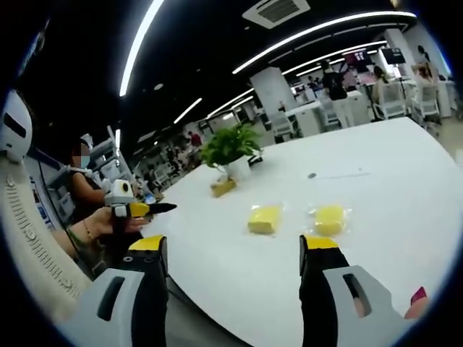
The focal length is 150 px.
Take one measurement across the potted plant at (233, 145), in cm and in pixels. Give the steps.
Real span ≈ 28.5 cm
Opposite edges: (223, 167), (244, 124)
Span in the image = √((244 − 223)² + (167 − 124)²) = 48 px
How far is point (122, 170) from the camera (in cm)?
197.8
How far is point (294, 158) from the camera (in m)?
0.83
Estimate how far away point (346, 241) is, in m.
0.25
